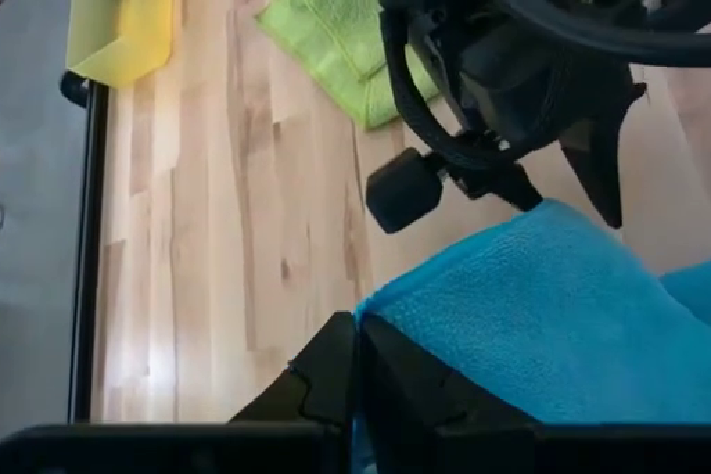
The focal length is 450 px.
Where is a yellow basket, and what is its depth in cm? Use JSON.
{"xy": [119, 28], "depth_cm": 56.0}
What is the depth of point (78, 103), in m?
0.64
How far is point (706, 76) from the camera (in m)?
0.28
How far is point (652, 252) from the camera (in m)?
0.28
